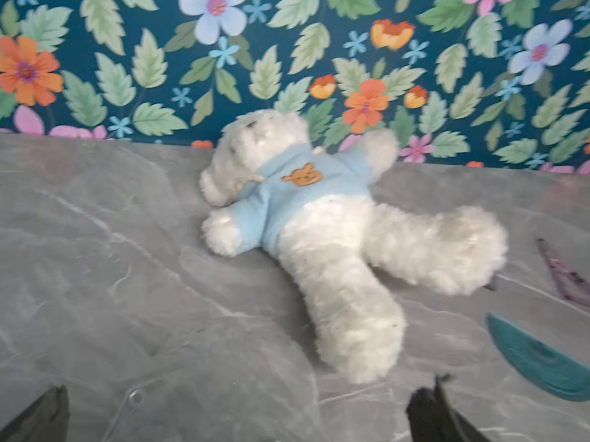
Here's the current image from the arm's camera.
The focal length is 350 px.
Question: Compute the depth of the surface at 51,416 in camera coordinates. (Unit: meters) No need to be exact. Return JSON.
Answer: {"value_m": 0.08}

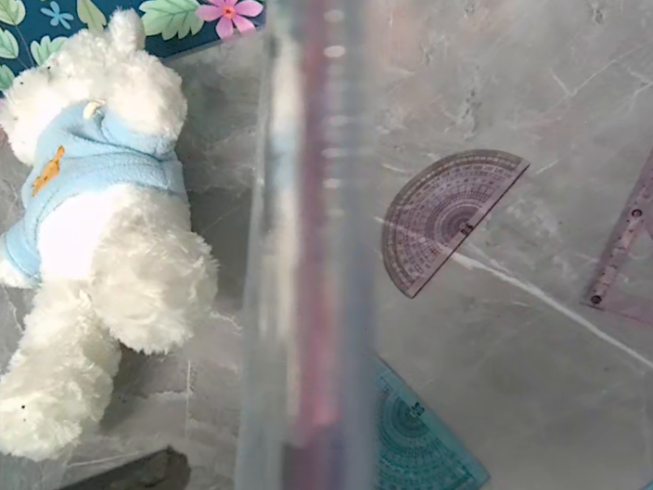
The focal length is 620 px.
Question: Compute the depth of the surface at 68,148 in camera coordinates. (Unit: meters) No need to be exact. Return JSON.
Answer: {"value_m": 0.42}

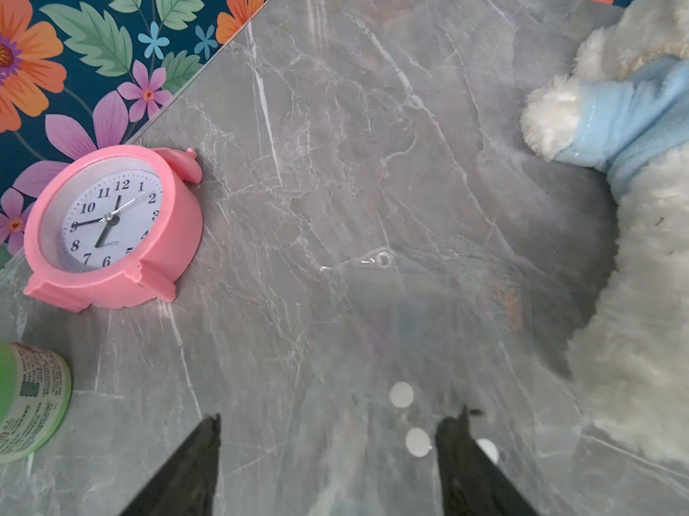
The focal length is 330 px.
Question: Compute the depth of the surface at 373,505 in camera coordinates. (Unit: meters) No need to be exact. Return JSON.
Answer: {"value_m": 0.18}

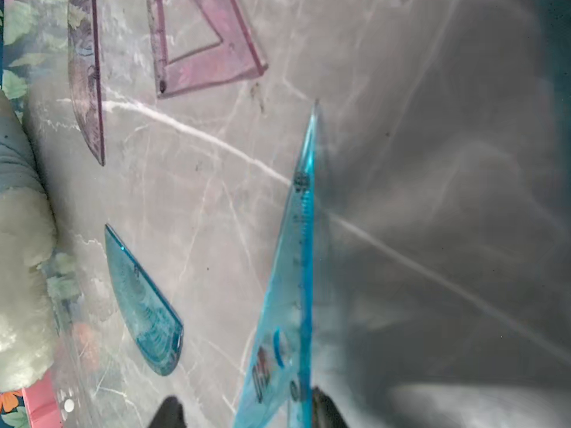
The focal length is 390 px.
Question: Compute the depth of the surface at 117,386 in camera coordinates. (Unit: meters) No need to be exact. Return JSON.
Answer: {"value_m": 0.29}

